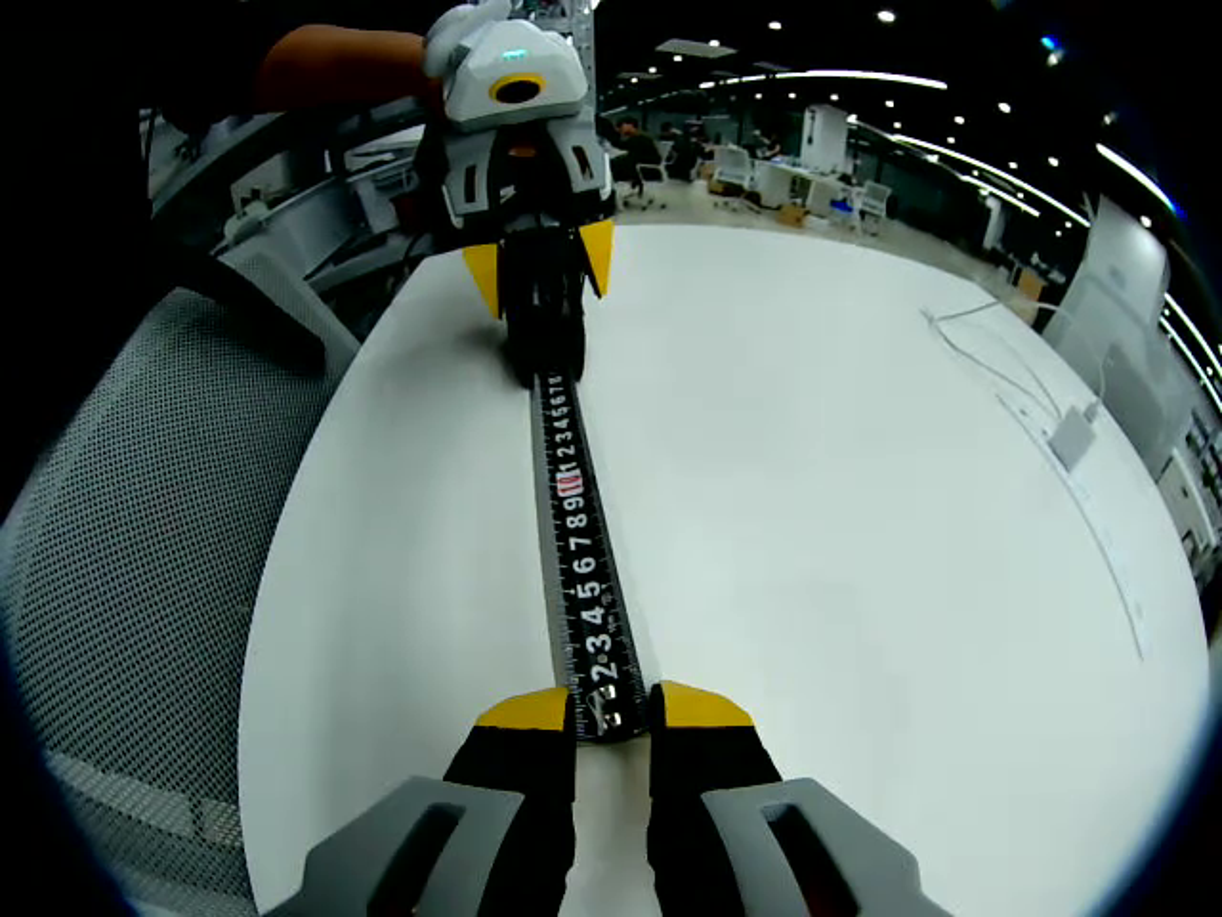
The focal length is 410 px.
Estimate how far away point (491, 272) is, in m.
0.205
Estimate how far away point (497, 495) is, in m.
0.180
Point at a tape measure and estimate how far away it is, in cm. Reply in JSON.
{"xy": [587, 616], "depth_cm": 13.4}
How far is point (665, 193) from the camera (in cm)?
340.0
